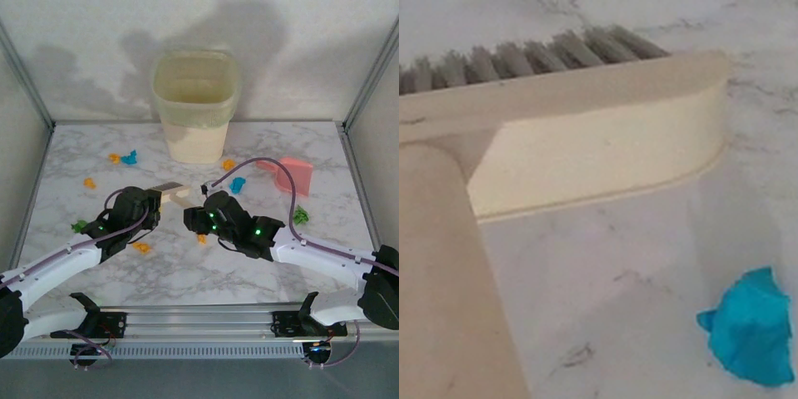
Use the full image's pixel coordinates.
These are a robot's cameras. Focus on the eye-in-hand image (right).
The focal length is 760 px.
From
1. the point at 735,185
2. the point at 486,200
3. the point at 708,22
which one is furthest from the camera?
the point at 708,22

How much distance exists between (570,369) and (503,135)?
0.151m

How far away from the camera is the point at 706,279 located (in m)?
0.298

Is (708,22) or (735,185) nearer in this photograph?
(735,185)

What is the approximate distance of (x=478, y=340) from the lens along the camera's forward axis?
0.332 feet

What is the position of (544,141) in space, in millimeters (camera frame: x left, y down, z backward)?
(12, -13, -171)

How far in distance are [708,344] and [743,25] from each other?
0.147 metres

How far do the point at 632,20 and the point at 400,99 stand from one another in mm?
217

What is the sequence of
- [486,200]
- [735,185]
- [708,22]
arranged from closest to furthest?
[486,200], [735,185], [708,22]

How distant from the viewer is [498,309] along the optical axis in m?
0.113

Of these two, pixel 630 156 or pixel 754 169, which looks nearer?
pixel 630 156

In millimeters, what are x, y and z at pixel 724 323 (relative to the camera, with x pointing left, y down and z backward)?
(-44, 44, -274)

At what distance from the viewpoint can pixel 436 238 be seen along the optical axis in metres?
0.125

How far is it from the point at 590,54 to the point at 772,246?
4.60 inches

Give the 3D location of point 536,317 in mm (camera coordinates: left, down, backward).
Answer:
(26, 49, -311)

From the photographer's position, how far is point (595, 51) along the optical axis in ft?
0.747

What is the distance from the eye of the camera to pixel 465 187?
15.6cm

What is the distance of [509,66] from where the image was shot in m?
0.212

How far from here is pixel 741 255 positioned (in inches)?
11.77

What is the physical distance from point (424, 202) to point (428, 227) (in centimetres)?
1.0

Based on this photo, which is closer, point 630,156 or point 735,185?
point 630,156

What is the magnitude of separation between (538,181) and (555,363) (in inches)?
5.54

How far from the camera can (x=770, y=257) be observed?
295mm
